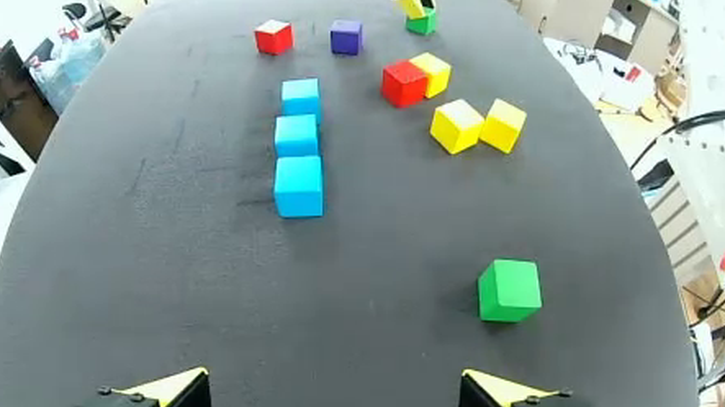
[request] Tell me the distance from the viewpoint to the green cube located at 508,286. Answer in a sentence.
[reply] Measured from the camera, the green cube located at 508,286 is 18.4 centimeters away.
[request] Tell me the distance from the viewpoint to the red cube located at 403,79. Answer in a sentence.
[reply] Measured from the camera, the red cube located at 403,79 is 27.3 centimeters away.
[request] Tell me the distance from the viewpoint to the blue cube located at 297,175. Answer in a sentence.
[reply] Measured from the camera, the blue cube located at 297,175 is 22.3 centimeters away.
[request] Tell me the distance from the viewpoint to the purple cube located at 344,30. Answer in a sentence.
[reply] Measured from the camera, the purple cube located at 344,30 is 31.5 centimeters away.
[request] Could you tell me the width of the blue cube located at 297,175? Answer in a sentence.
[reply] From the image, the width of the blue cube located at 297,175 is estimated at 3.1 centimeters.
